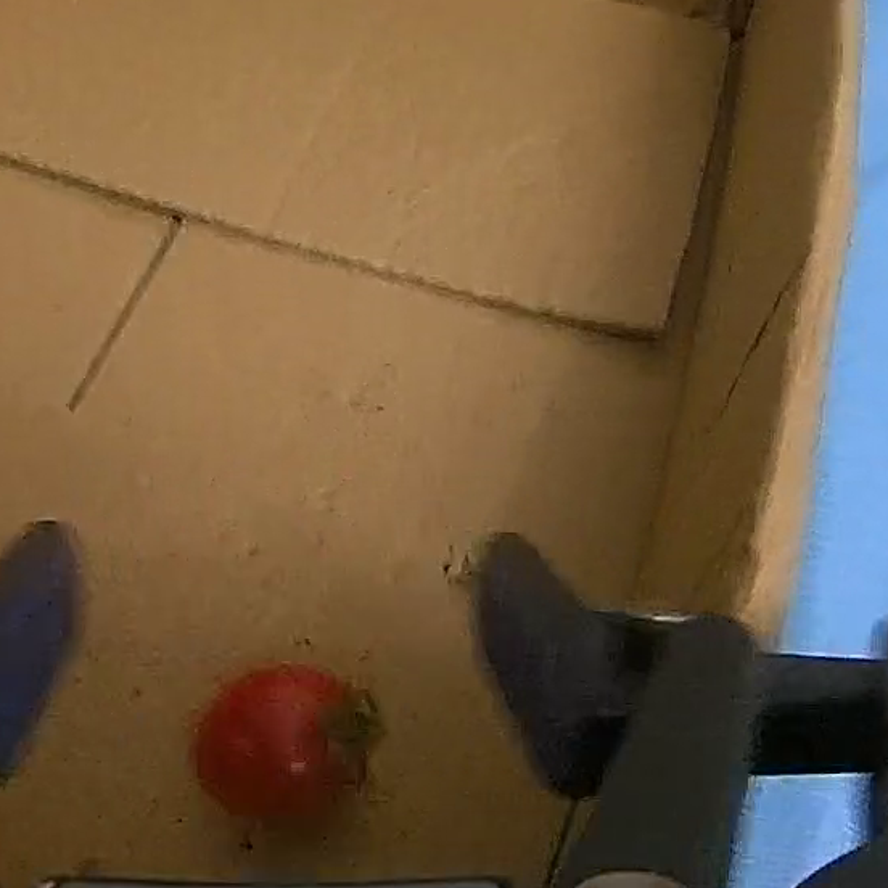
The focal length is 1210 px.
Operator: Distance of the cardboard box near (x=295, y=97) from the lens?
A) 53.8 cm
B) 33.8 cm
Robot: B
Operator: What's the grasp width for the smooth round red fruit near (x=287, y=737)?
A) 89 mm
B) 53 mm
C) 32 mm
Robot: C
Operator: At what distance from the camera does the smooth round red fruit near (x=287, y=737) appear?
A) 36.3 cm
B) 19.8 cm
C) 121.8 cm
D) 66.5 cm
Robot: B
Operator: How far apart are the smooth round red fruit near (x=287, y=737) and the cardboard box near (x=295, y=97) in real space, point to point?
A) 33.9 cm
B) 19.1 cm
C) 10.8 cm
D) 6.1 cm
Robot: B
